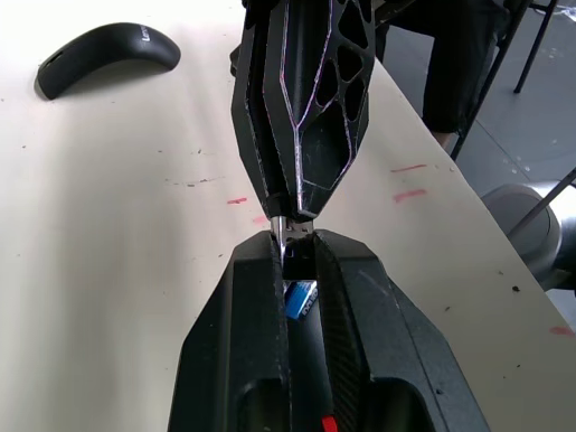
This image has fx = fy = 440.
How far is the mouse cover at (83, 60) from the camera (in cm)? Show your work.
Physical size: about 10.9 cm
Endpoints: (37, 72), (170, 39)
Apparent size = sqrt((170 - 37)^2 + (72 - 39)^2) = 137 px
Distance from the camera = focal length * physical size / apparent size = 440 * 10.9 / 137 = 35.0 cm
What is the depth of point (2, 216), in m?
0.264
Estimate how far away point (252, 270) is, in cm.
7.7
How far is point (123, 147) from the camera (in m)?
0.299
